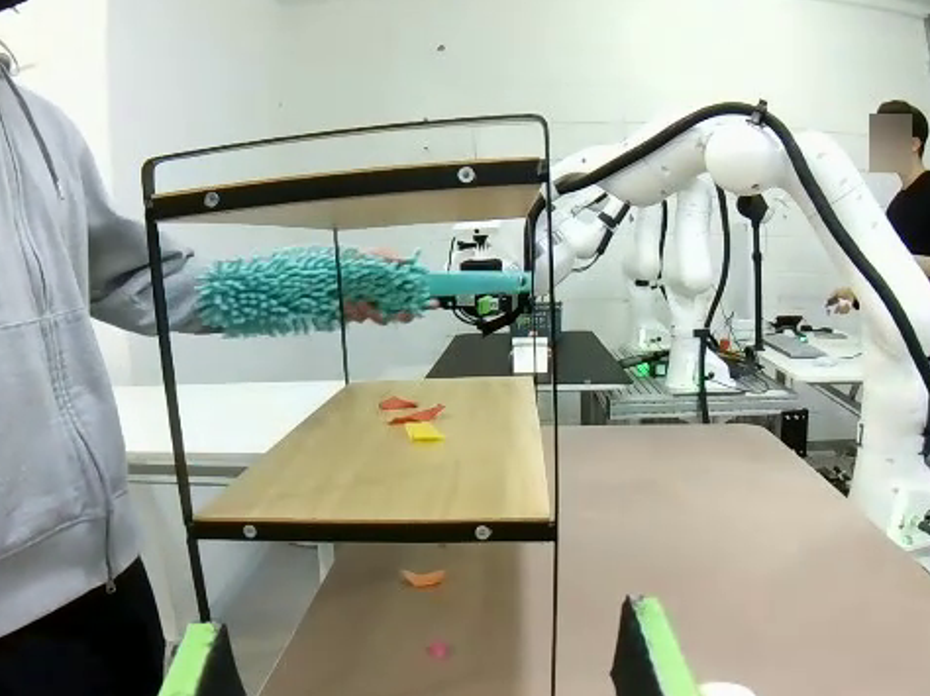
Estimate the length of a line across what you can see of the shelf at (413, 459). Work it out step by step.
Actual span ~ 19.6 cm
Edge pixels: (258, 459), (550, 459)
Span in the image = 550 - 258 = 292 px
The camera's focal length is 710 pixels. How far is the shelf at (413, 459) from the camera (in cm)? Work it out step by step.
Distance from the camera = focal length * actual span / span in the image = 710 * 19.6 / 292 = 47.7 cm
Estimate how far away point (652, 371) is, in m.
2.25
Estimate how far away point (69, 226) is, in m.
0.62
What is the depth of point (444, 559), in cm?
67.4
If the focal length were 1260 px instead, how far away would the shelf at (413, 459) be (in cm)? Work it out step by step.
Distance from the camera = focal length * actual span / span in the image = 1260 * 19.6 / 292 = 84.6 cm
